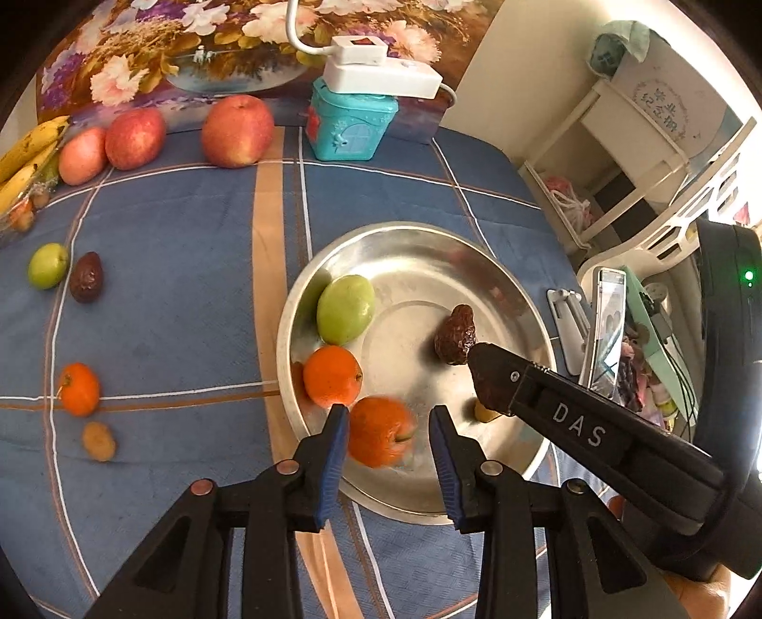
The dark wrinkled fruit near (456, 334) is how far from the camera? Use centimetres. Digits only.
21.1
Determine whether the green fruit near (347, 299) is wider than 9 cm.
Nope.
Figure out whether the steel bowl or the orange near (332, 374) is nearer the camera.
orange
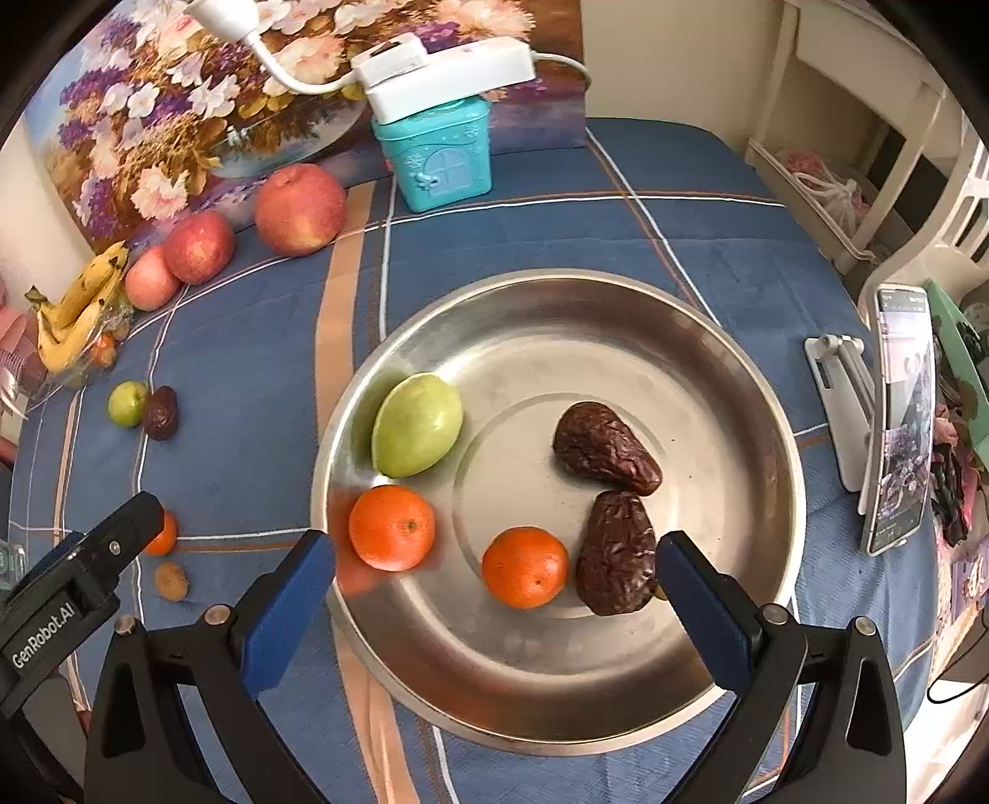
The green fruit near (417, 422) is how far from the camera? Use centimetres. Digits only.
16.2
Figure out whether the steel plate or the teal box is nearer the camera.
steel plate
